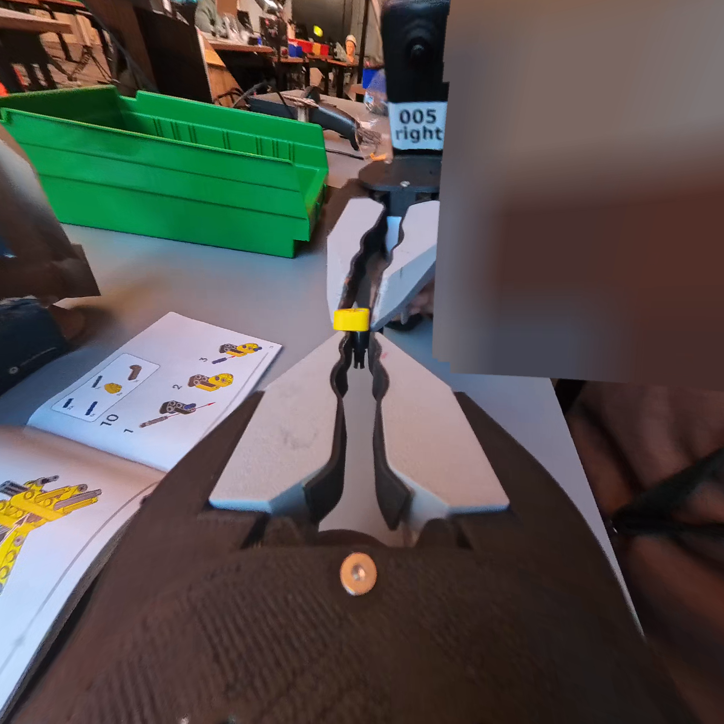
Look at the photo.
Input: Estimate the real-world distance between the spot at pixel (335, 71) and the spot at pixel (65, 221). Answer in a sentence.
Output: The spot at pixel (65, 221) lies at a distance from the spot at pixel (335, 71) of about 593.3 cm.
Input: Could you estimate how far the spot at pixel (650, 613) is from the camera? Answer in a sentence.
Output: The distance between the lens and the spot at pixel (650, 613) is 16.1 cm.
Input: The spot at pixel (650, 613) and the spot at pixel (42, 360): distance? Answer in a sentence.
Output: The spot at pixel (650, 613) and the spot at pixel (42, 360) sit about 39.3 cm from each other.
Input: Say whether the spot at pixel (335, 209) is located less than 29 cm from the camera that shot this.
Output: yes
